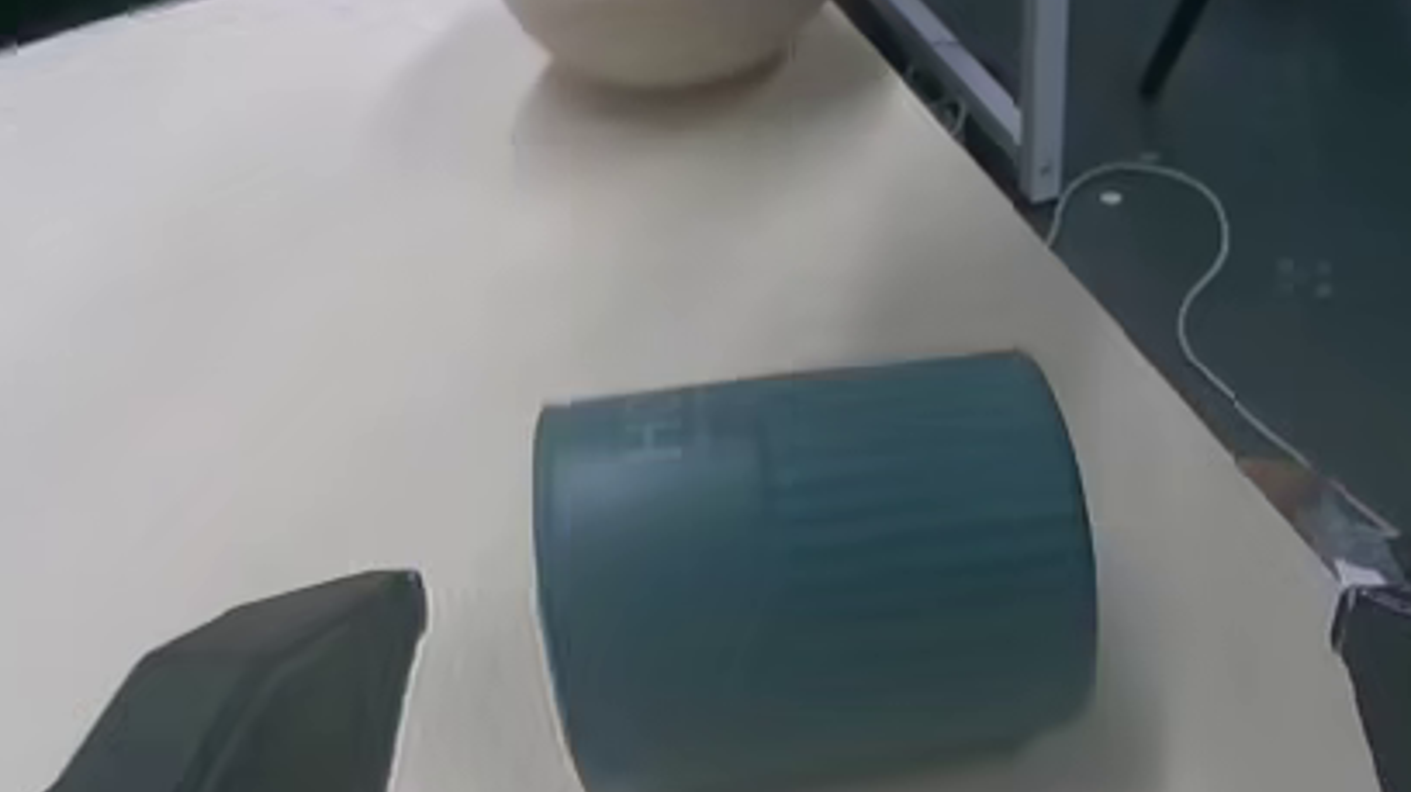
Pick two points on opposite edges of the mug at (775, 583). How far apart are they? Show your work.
Physical size ≈ 9.8 cm
Endpoints: (542, 612), (1091, 544)
Size in the image = √((1091 - 542)² + (612 - 544)²) = 553 px
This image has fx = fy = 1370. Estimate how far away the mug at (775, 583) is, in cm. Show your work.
Distance from the camera = focal length · physical size / size in the image = 1370 · 9.8 / 553 = 24.3 cm
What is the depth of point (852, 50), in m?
0.502
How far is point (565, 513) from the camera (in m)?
0.244
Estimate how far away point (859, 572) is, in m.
0.241
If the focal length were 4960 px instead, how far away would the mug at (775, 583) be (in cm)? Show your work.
Distance from the camera = focal length · physical size / size in the image = 4960 · 9.8 / 553 = 87.9 cm
